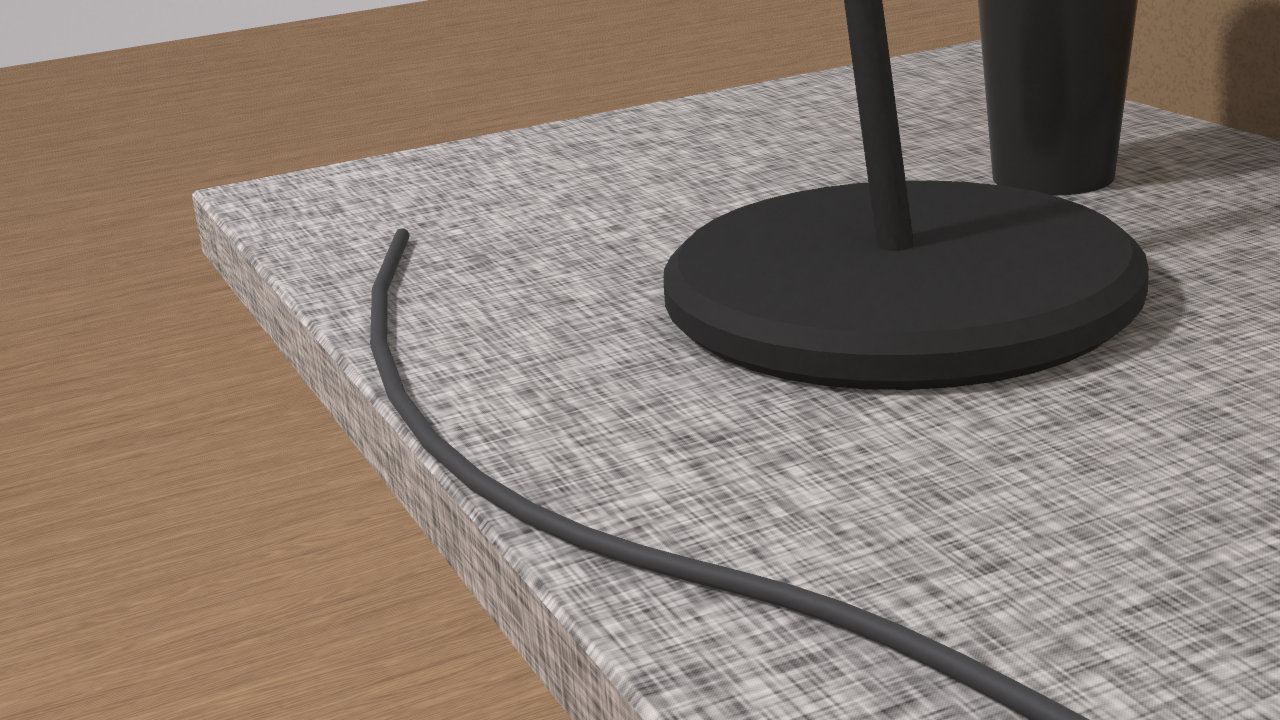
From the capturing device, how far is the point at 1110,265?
1.693ft

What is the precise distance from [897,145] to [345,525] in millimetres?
1521

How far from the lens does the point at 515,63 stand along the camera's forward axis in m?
4.138

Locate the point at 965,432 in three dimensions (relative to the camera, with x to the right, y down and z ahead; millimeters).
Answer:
(88, 20, 458)

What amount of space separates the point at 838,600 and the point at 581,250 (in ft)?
0.891

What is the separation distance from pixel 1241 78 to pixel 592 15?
4.021 metres

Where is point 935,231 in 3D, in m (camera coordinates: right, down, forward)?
(0.097, -0.042, 0.557)

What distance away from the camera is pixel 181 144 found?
11.981ft

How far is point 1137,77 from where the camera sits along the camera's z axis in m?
0.746

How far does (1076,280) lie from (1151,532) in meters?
0.124

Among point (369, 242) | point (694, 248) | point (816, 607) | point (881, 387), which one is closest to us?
point (816, 607)

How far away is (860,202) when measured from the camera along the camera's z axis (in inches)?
23.24

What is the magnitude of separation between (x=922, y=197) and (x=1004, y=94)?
0.070 metres

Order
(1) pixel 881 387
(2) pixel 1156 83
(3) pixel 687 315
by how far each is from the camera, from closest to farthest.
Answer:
(1) pixel 881 387 → (3) pixel 687 315 → (2) pixel 1156 83

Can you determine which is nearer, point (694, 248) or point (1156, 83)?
point (694, 248)

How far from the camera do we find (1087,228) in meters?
0.548

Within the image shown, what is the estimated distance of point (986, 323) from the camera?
1.578ft

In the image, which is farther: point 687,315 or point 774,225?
point 774,225

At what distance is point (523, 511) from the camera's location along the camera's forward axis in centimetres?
42.6

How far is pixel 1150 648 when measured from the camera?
1.171ft

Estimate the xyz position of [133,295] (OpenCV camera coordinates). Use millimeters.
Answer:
(-829, -106, 2772)
